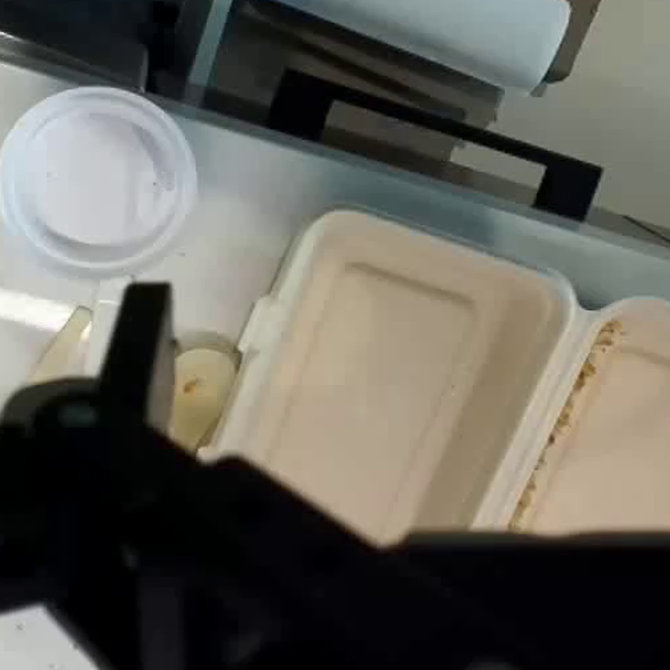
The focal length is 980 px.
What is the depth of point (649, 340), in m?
0.509
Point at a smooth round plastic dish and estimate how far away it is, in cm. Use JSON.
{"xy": [100, 179], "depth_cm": 47.0}
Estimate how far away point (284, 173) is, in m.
0.486
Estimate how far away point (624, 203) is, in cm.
101.0
